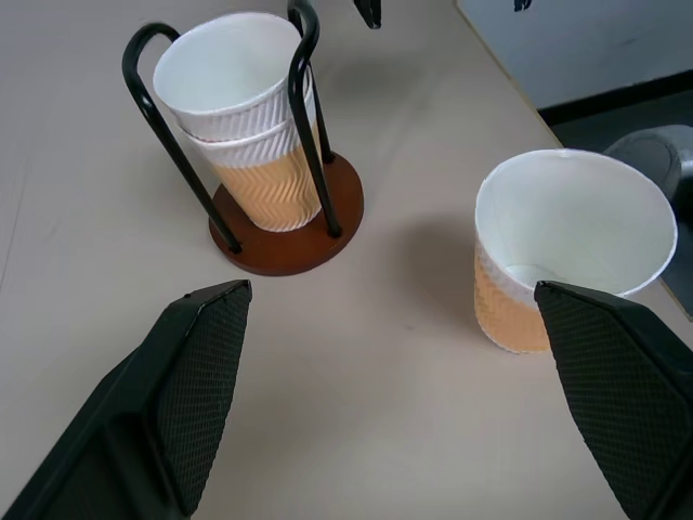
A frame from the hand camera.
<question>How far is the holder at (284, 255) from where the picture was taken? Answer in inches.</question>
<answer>Its depth is about 10.5 in.</answer>
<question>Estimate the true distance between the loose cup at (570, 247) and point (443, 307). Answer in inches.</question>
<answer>~2.9 in</answer>
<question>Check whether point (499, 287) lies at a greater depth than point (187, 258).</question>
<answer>no</answer>
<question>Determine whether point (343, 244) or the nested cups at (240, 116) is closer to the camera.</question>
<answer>Closer: the nested cups at (240, 116)</answer>
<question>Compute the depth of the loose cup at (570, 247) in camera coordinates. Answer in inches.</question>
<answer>It's roughly 8.1 in from the lens.</answer>
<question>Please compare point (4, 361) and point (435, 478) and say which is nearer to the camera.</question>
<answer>The closer one is point (435, 478).</answer>
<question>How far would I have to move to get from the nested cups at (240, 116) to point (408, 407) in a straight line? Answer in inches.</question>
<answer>Estimated: 6.4 in.</answer>
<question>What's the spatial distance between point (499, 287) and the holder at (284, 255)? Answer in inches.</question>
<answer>I'd say 5.4 in.</answer>
